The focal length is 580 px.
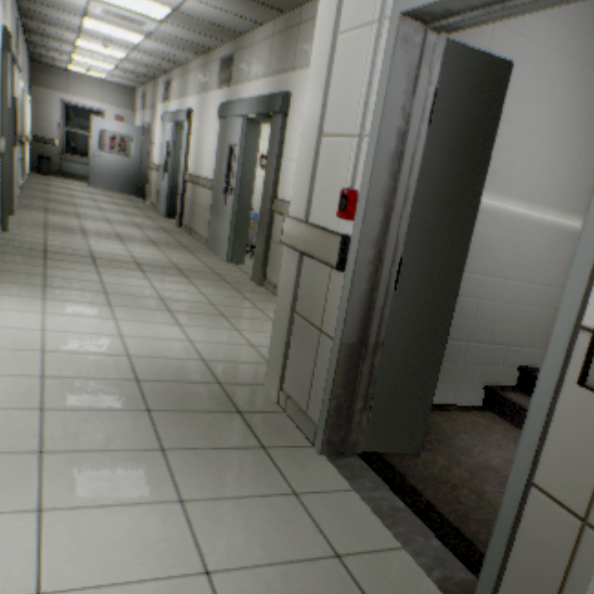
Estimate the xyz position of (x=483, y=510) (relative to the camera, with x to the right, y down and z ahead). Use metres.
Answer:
(0.92, 1.06, 2.66)

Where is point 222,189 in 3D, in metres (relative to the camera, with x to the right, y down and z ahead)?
(-1.10, -1.63, 10.38)

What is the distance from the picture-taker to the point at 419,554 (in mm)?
2222

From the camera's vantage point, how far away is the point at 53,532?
2138mm

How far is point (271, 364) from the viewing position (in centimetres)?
392

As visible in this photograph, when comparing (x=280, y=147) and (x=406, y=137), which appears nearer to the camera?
(x=406, y=137)

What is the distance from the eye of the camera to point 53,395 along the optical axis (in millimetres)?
3401

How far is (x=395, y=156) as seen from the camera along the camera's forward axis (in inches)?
113

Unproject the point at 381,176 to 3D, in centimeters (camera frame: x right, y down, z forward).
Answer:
(41, -54, 286)

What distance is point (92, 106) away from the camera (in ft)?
74.2

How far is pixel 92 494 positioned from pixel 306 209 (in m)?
1.93

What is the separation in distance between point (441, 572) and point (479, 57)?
2343mm

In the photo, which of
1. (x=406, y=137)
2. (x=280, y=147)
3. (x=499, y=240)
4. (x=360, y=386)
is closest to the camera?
(x=406, y=137)

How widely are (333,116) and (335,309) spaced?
3.45ft

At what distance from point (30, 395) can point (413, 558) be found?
2238 mm

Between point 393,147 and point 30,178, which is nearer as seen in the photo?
point 393,147

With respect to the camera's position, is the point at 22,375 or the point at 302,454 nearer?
the point at 302,454

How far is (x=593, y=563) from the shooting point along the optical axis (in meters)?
1.38

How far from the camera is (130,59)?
51.7ft

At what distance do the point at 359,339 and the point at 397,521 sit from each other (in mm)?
959

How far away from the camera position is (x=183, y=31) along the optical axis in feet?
36.0

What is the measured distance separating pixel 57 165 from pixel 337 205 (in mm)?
21290

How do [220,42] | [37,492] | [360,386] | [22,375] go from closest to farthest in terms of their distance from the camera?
[37,492] < [360,386] < [22,375] < [220,42]
